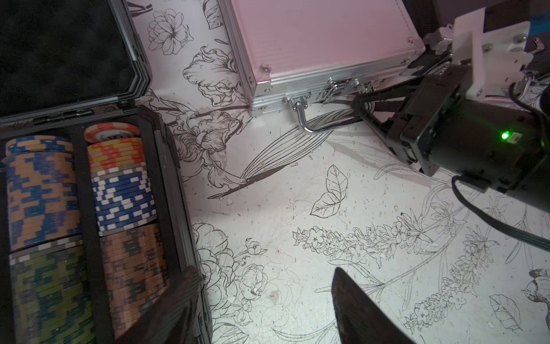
Input: What offset, measured in the gripper's frame, separates the fingertips from the wide black case at (64, 118)? Measure in m.
Output: 0.170 metres left, 0.050 metres up, 0.100 metres forward
